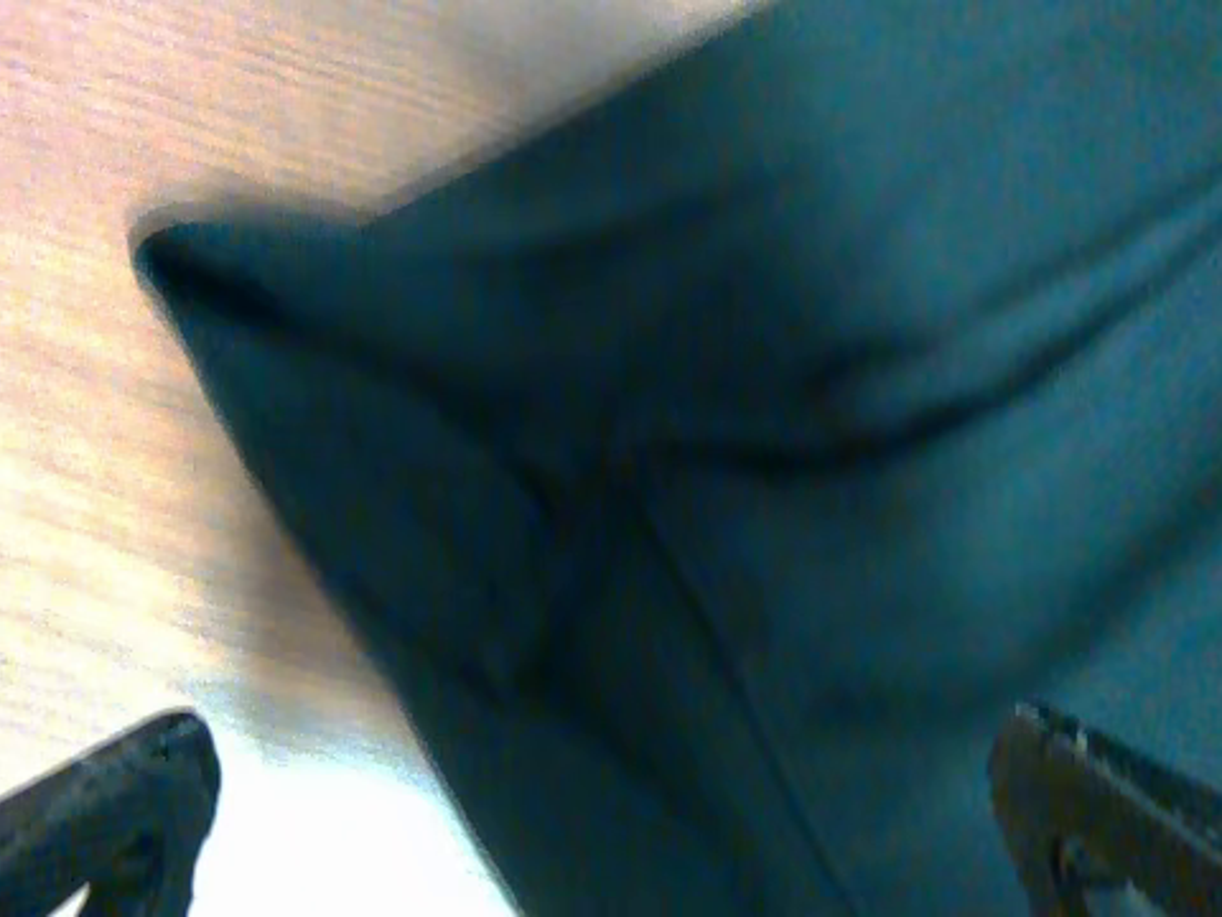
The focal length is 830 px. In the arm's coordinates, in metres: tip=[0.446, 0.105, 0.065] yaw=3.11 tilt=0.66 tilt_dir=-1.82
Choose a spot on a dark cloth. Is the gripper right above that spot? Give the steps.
Dark cloth: at (836, 419)
Going straight down, the gripper lands at: (541, 693)
Error right in the picture ≈ 0.065 m
Error up in the picture ≈ 0.059 m
Picture right, in the arm's axes = (cos(yaw), sin(yaw)) = (cos(3.11), sin(3.11)) = (-1.000, 0.032)
Picture up, in the arm's axes = (-sin(yaw), cos(yaw)) = (-0.032, -1.000)
Move = error right × picture right + error up × picture up = 0.065 × (-1.000, 0.032) + 0.059 × (-0.032, -1.000) = (-0.067, -0.057) m
New position = tip + move = (0.446, 0.105) + (-0.067, -0.057) = (0.379, 0.048) m
Distance to move = √((-0.067)² + (-0.057)²) = 0.088 m
Lined up (within 0.02 m)? 0.088 ≥ 0.02, so no
